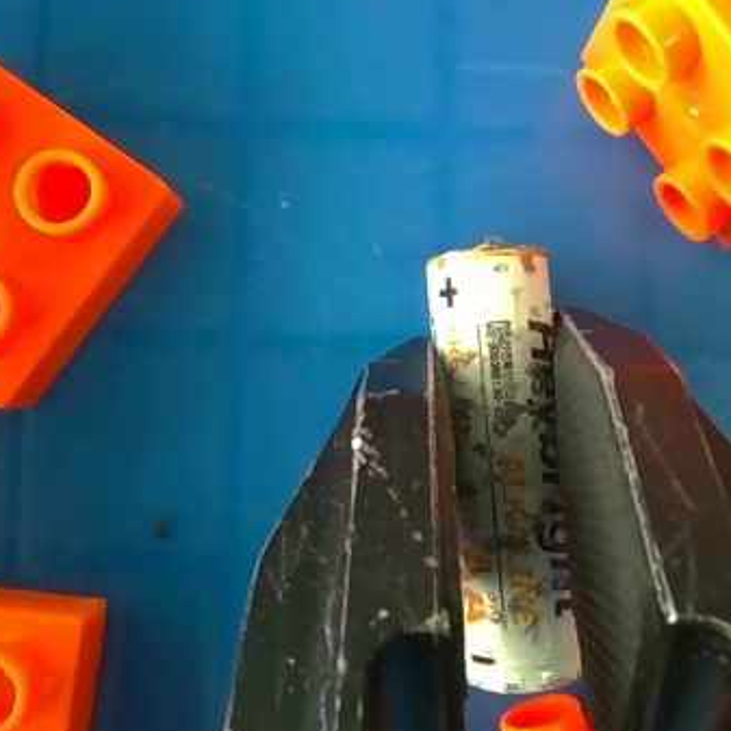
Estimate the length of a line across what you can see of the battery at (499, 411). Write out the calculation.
True size ≈ 5.1 cm
Endpoints: (486, 243), (523, 693)
Apparent size = √((523 − 486)² + (693 − 243)²) = 452 px
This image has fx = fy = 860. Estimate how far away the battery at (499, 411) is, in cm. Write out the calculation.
Distance = focal length × true size ÷ apparent size = 860 × 5.1 ÷ 452 = 9.7 cm
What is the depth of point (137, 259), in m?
0.10
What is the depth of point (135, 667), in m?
0.10
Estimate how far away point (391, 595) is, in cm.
6.1
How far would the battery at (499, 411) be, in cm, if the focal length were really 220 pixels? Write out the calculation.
Distance = focal length × true size ÷ apparent size = 220 × 5.1 ÷ 452 = 2.5 cm
